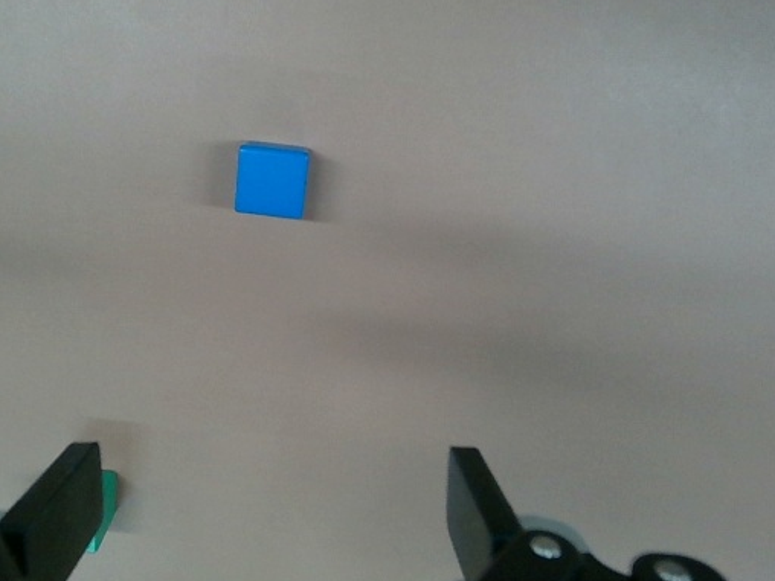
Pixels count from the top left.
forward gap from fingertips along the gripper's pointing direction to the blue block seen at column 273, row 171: 276 mm.
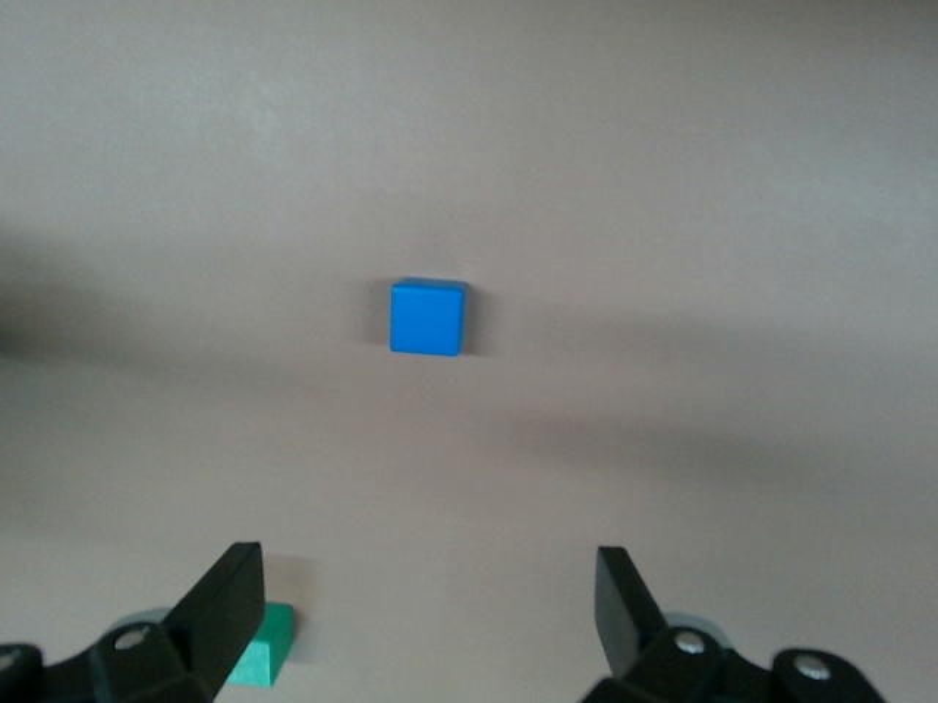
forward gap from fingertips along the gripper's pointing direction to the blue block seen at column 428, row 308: 248 mm.
